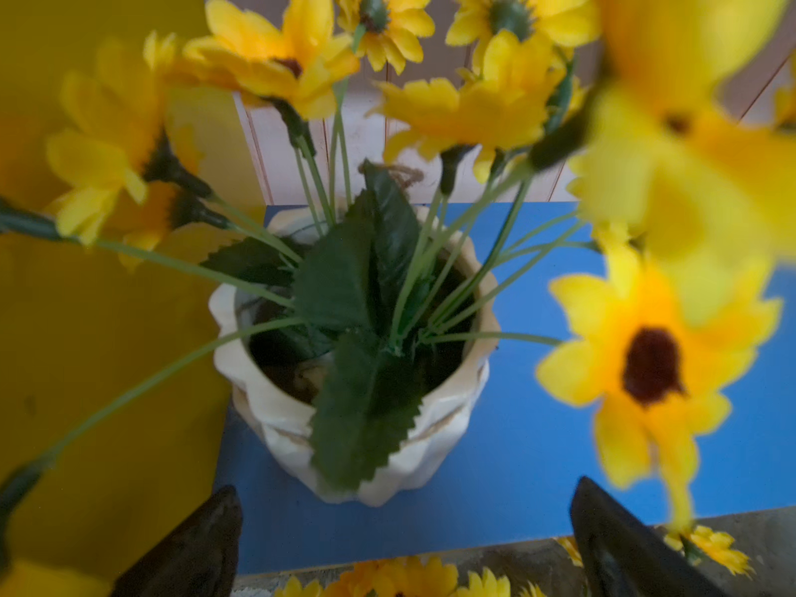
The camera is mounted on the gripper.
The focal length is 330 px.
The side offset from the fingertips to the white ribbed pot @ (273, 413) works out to 3 cm to the left.
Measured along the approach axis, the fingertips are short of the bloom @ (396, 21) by 9 cm.
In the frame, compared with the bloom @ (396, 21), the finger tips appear lower.
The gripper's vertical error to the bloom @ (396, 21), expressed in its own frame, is 12 cm up.
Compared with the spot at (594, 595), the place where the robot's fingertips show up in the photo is higher.
